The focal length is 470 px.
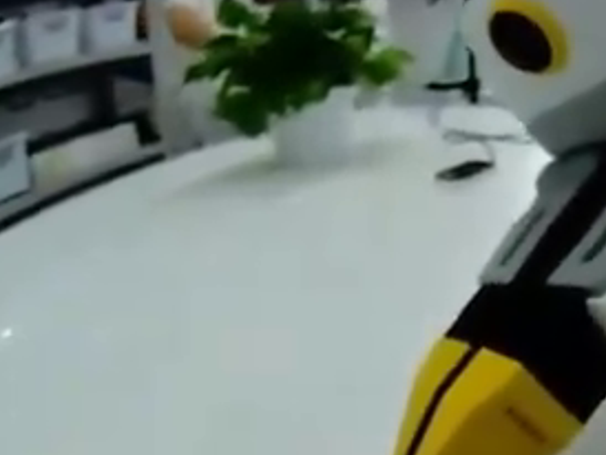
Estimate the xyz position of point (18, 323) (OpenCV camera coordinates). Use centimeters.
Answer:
(-26.7, 6.8, 37.5)

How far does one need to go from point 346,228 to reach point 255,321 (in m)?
0.172

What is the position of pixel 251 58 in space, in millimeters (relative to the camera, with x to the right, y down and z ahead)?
(-89, -266, 703)

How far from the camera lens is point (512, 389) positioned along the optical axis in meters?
0.088

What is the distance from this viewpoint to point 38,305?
1.328ft

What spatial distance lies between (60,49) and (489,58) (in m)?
2.269

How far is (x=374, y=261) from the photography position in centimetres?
35.9

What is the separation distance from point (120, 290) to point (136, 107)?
270.6cm

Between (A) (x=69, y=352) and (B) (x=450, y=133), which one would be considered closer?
(A) (x=69, y=352)

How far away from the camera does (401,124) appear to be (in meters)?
1.241

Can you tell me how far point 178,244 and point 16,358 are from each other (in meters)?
0.213

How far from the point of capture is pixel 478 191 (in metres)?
0.521

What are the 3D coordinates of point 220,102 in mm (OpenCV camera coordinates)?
(-140, -208, 754)

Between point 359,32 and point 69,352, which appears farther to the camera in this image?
point 359,32

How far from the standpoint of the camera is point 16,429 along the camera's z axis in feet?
0.734

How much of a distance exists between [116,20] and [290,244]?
85.22 inches

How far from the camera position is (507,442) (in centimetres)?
8.8

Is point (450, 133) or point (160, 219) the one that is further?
point (450, 133)

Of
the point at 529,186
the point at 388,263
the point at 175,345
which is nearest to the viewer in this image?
the point at 175,345

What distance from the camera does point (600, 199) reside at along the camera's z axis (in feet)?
0.389

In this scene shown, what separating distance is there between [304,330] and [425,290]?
0.283ft

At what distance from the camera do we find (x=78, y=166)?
2273mm

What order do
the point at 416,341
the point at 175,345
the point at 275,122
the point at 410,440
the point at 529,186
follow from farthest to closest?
the point at 275,122, the point at 529,186, the point at 175,345, the point at 416,341, the point at 410,440
